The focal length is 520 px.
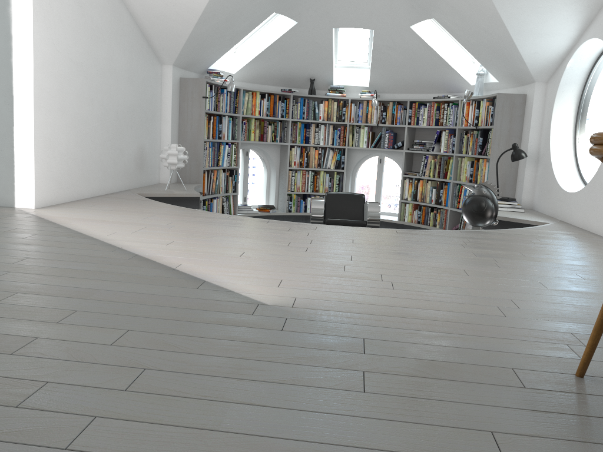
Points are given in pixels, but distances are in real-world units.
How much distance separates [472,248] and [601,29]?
107 inches

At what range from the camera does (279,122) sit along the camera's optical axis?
8189 mm

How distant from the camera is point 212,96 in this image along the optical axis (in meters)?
7.03

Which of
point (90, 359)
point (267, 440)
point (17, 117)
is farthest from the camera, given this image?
point (17, 117)

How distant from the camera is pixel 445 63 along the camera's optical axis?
7244 mm

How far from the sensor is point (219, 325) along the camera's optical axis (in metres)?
1.84

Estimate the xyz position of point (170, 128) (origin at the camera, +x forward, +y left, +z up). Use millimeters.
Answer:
(6565, 1648, 1036)

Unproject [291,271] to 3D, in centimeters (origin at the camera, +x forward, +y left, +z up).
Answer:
(265, 5, -31)

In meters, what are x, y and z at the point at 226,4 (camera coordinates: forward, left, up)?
(5.52, 0.79, 2.18)

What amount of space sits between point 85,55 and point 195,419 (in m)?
4.27

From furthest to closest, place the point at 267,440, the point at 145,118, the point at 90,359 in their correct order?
1. the point at 145,118
2. the point at 90,359
3. the point at 267,440

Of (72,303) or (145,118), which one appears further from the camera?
(145,118)

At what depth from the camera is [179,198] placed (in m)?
5.70

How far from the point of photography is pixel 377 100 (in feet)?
25.9

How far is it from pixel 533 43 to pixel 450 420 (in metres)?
5.04

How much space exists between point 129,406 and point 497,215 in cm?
434

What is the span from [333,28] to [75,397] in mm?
6810

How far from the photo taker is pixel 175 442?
1.13m

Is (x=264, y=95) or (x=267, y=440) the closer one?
(x=267, y=440)

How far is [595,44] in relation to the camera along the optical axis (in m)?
5.12

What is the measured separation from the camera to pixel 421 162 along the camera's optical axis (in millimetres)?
8214

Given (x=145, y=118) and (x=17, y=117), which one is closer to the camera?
(x=17, y=117)

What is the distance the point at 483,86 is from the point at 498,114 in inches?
39.1
